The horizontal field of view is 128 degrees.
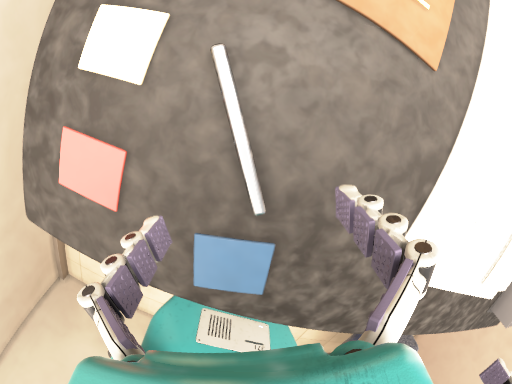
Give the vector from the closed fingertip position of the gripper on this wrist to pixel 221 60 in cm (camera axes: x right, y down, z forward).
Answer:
(-3.4, -16.2, 7.5)

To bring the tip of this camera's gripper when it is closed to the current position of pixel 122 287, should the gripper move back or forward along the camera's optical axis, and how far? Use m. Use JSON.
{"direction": "back", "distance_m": 0.059}

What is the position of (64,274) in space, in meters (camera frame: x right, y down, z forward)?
(-1.503, 0.648, 1.273)

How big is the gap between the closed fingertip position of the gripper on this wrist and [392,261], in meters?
0.093

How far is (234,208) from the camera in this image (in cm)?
31.1

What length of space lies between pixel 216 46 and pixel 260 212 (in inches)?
8.25

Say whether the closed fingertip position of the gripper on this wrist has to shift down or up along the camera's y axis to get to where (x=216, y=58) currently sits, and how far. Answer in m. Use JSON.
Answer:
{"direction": "up", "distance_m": 0.165}

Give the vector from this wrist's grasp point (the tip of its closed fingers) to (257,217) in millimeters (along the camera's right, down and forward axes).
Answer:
(7, 19, 168)

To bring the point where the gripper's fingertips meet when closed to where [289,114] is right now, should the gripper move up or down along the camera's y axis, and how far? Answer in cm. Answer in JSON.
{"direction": "up", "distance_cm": 11.0}

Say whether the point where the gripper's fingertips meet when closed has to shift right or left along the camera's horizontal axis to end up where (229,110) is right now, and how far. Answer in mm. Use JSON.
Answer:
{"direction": "left", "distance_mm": 25}

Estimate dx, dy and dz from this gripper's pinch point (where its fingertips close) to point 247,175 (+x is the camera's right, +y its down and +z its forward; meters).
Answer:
(-0.005, -0.036, 0.126)

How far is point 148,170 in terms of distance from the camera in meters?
0.288

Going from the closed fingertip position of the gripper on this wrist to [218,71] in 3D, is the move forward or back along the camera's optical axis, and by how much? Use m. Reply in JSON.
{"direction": "forward", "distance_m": 0.080}

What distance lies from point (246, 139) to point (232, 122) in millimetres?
26

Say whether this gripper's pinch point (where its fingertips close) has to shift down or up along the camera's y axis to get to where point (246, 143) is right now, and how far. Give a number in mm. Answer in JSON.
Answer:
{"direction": "up", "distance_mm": 72}

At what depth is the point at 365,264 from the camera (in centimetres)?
35.7

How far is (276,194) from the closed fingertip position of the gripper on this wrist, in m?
0.159

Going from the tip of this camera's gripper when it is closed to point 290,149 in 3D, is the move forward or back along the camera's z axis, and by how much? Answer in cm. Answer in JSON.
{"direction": "forward", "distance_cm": 13.3}

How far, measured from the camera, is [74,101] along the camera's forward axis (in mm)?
244
